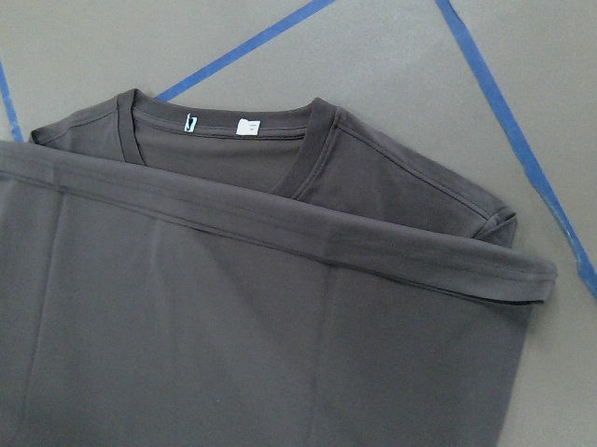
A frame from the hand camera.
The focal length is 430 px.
<question>Depth of pixel (519, 115) from the viewer, in cm? Roughly is fine.</question>
<answer>Around 29 cm.</answer>
<question>Of pixel (63, 358) and pixel (297, 306), which lies nearer to the camera?</question>
<answer>Pixel (297, 306).</answer>
<question>Camera distance of pixel (327, 81), in cm? Roughly is fine.</question>
<answer>Around 33 cm.</answer>
